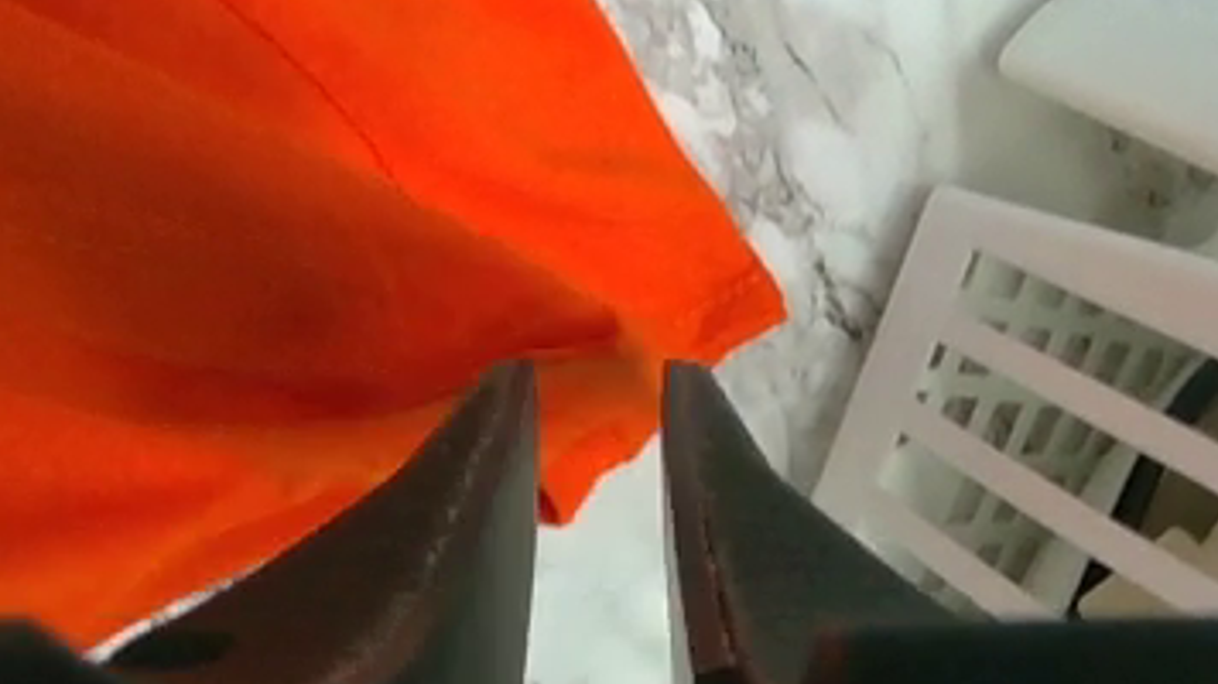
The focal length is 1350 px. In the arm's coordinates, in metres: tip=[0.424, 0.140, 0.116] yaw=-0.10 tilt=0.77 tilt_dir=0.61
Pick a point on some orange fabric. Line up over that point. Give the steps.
Orange fabric: pixel (90, 87)
Going straight down, the gripper lands at: (331, 203)
Offset right in the picture ≈ -0.029 m
Offset up in the picture ≈ 0.022 m
Picture right, in the arm's axes = (cos(yaw), sin(yaw)) = (cos(-0.10), sin(-0.10)) = (0.995, -0.100)
Picture up, in the arm's axes = (-sin(yaw), cos(yaw)) = (0.100, 0.995)
Move = offset right × picture right + offset up × picture up = -0.029 × (0.995, -0.100) + 0.022 × (0.100, 0.995) = (-0.027, 0.025) m
Target = tip + move = (0.424, 0.140) + (-0.027, 0.025) = (0.397, 0.165) m
Distance to move = √((-0.027)² + 0.025²) = 0.037 m
Lined up before moving (within 0.02 m)? 0.037 ≥ 0.02, so no
